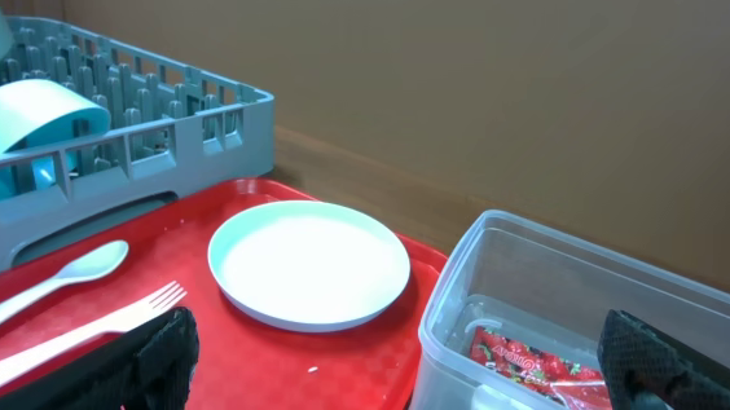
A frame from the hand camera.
Operator: How far off is the shiny red snack wrapper from the fingertips in each gripper direction? Give it in mm. Roughly is fine.
Robot: You'd move 124mm right, 203mm down and 155mm forward.
Operator: Give the along-axis distance from the fingertip plane to the white plastic spoon. Give it in mm. Roughly is fine.
Robot: Around 208mm to go.
Operator: Left or right of the claw is the white plastic spoon?
Robot: I'm going with left.
